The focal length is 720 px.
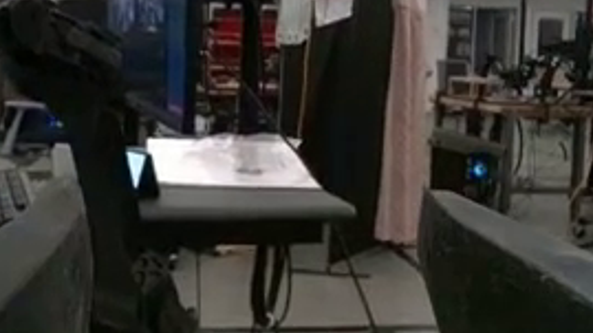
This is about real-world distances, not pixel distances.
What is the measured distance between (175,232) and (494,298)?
37.24 inches

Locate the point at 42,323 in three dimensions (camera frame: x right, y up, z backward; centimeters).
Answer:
(-3.0, -1.8, -8.3)

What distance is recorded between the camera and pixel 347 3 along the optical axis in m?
3.533

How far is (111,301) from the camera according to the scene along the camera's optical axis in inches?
26.88

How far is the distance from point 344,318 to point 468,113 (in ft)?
7.508

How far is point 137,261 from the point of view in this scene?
69.1cm

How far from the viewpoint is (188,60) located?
0.987m

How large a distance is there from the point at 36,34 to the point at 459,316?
485mm

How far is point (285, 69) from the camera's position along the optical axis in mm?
3692

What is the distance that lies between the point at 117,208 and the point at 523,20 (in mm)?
4742

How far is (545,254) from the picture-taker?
0.087m

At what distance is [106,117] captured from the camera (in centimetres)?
60.0

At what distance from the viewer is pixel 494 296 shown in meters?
0.095

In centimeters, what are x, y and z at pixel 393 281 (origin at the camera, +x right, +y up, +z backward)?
(43.6, -52.9, -354.1)

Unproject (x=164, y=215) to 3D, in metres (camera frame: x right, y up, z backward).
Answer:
(-0.189, -0.067, -1.006)

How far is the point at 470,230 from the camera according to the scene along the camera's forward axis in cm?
9.9
